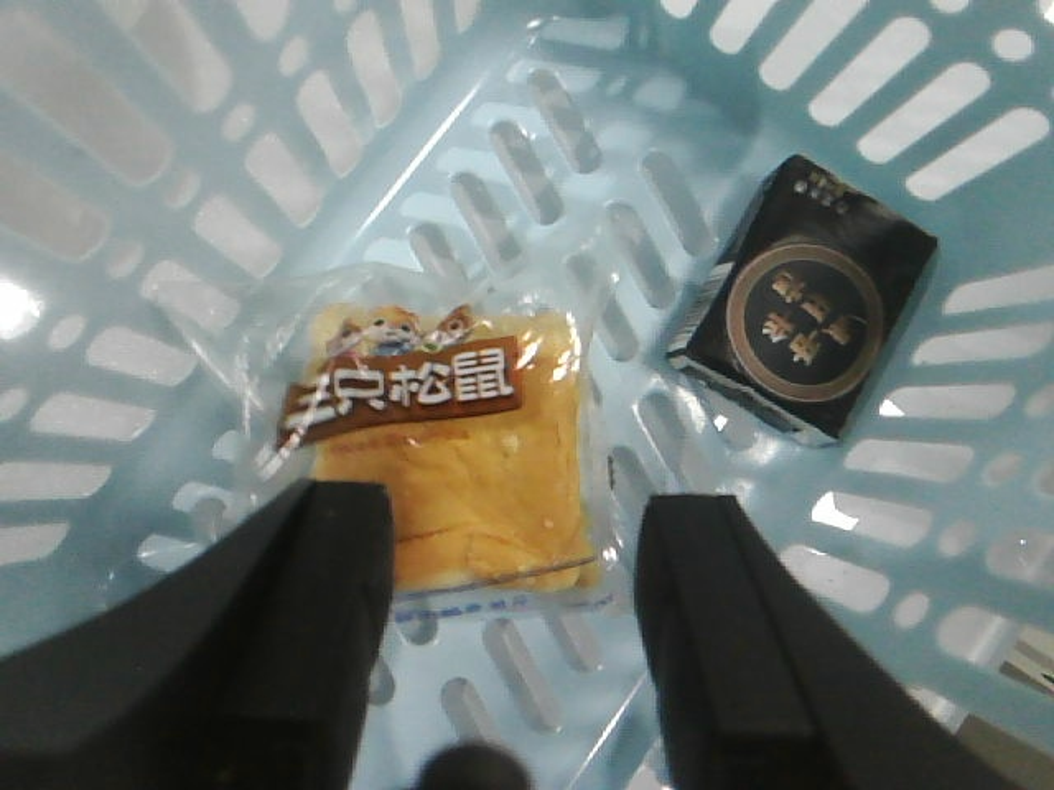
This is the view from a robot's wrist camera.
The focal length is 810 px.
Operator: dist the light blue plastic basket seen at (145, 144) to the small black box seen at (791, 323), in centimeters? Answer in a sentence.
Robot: My estimate is 17.9 centimetres.
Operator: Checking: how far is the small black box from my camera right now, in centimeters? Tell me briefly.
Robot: 24.4 centimetres.
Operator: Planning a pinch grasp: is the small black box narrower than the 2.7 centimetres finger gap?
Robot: No.
